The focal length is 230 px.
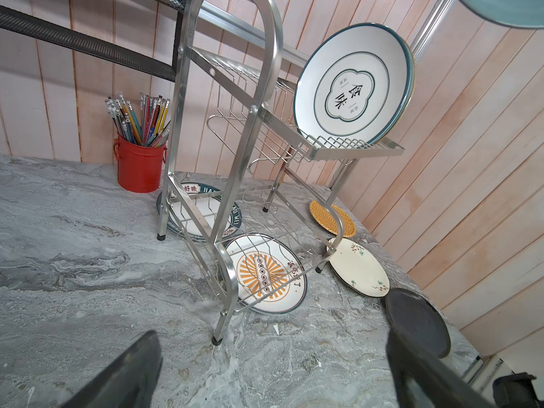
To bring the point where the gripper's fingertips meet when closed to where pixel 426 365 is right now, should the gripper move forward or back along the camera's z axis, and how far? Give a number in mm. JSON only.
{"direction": "back", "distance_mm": 23}

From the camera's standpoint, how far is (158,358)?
0.090 m

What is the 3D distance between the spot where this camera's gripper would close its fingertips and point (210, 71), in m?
0.293

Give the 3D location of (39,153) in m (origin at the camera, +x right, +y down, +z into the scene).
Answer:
(-0.529, -0.108, 0.525)

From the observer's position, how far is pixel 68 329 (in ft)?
1.004

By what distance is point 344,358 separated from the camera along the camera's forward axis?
0.427 meters

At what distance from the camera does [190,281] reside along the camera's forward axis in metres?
0.426

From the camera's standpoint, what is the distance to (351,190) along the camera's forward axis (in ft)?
3.336

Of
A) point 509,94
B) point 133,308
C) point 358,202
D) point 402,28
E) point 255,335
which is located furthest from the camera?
point 358,202

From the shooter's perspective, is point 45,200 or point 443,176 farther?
point 443,176

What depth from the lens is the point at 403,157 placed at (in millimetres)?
841

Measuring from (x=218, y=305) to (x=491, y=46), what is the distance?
960 millimetres

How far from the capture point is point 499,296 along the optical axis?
0.619 meters

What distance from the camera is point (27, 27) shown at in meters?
0.342

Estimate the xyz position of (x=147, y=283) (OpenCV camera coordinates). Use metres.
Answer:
(-0.216, 0.129, 0.394)

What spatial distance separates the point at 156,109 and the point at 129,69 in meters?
0.106

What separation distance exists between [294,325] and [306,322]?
0.095ft

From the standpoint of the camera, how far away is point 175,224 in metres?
0.503

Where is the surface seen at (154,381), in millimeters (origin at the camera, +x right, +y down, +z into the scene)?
(-45, 64, 87)

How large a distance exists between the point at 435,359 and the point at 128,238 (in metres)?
0.499

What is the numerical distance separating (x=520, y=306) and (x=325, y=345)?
1.878ft

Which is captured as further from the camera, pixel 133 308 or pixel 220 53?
pixel 220 53

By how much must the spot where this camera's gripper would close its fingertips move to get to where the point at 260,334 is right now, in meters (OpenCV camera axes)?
(-0.020, 0.164, 0.308)

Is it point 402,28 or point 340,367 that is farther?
point 402,28

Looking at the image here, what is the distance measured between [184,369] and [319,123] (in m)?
0.435

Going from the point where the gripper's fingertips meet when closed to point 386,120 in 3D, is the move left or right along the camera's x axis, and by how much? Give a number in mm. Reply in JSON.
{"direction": "right", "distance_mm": 177}

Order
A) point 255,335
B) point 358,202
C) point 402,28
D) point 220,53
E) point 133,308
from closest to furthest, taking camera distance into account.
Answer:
1. point 133,308
2. point 255,335
3. point 220,53
4. point 402,28
5. point 358,202
